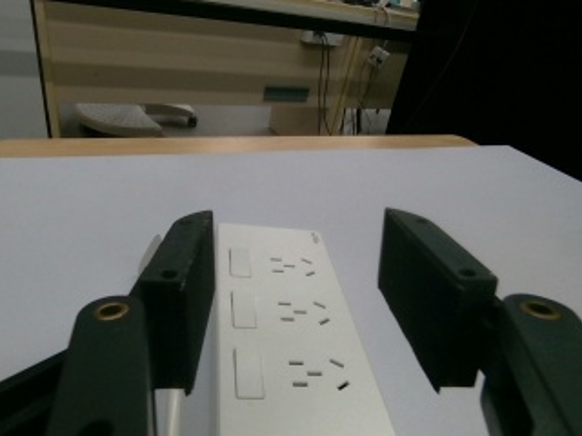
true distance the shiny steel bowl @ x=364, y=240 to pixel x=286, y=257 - Shiny steel bowl not found
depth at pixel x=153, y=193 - 38 centimetres
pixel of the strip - x=280, y=335
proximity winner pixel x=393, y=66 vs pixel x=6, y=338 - Pixel x=6, y=338
